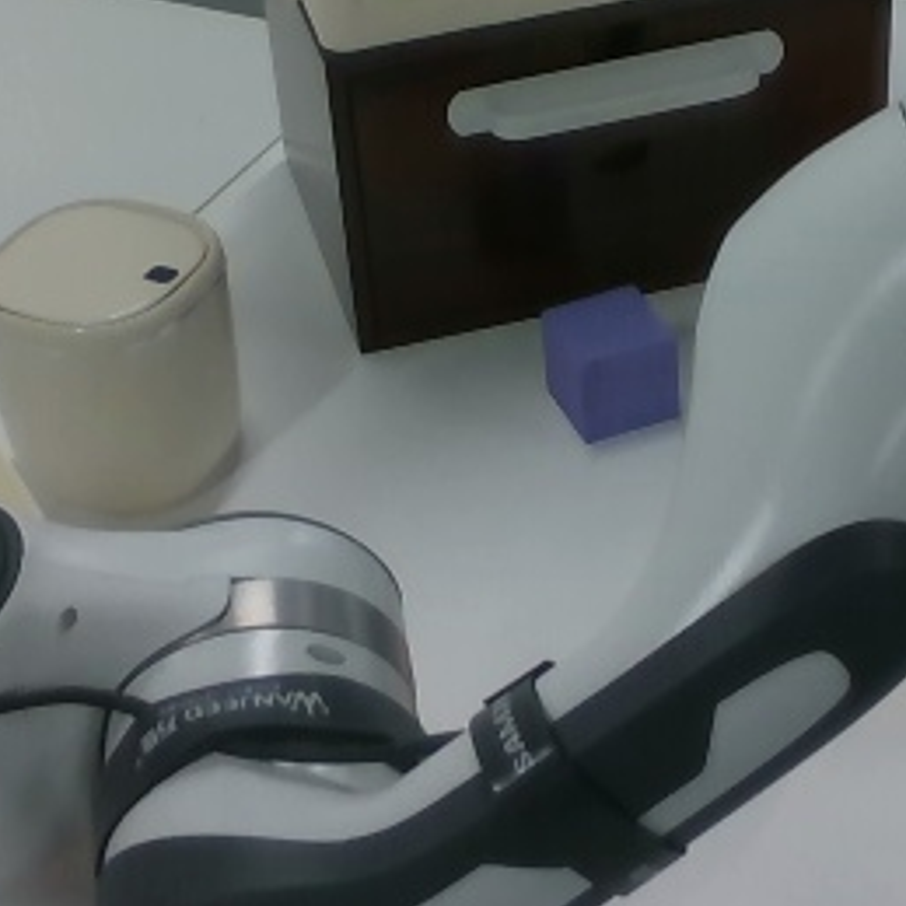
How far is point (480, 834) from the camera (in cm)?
53.6
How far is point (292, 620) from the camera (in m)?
0.617
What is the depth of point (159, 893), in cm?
55.7
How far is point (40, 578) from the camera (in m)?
0.602
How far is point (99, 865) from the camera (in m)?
0.654
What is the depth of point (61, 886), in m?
0.644
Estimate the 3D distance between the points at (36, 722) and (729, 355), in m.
0.223
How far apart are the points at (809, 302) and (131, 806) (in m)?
0.232
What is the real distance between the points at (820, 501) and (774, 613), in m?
0.030
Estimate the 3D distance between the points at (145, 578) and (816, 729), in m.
0.196
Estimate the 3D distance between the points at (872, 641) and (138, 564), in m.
0.214
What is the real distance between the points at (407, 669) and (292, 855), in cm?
9.6
